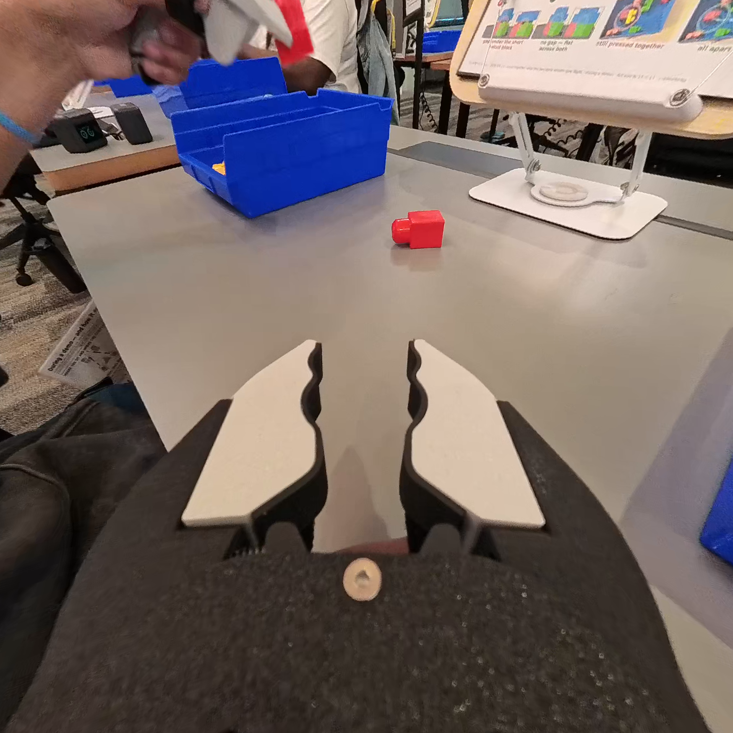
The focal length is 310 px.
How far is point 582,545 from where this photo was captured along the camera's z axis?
0.058 metres

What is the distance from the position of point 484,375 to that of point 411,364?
0.451 feet

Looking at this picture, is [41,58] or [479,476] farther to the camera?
[41,58]

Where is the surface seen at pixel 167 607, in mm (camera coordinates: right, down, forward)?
(-30, 36, 46)

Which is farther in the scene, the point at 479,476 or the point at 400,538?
the point at 400,538

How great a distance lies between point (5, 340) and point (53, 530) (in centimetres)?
186.4

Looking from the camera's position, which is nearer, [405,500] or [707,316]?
[405,500]

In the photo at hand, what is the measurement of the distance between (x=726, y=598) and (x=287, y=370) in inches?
8.81

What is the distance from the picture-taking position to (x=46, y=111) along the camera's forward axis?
0.276 meters

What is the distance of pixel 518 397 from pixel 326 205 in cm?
40.3

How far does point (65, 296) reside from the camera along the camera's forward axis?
163.7 cm

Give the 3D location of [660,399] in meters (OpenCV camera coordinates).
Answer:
(0.206, 0.024, 0.216)

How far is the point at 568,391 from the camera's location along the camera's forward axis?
22.4 centimetres

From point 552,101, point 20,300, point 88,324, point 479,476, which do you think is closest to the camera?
point 479,476

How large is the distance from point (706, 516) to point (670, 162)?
5.754ft

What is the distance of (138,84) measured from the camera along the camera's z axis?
3.817 ft

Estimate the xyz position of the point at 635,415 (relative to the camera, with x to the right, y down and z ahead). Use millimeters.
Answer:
(182, 34, 208)

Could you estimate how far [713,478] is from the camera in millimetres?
179

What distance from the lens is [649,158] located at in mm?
1259

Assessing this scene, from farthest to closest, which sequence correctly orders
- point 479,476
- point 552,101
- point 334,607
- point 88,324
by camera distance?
1. point 88,324
2. point 552,101
3. point 479,476
4. point 334,607

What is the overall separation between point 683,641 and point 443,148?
76.9 centimetres

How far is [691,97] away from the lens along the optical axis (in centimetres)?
25.0

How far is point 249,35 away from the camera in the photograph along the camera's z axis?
11.97 inches
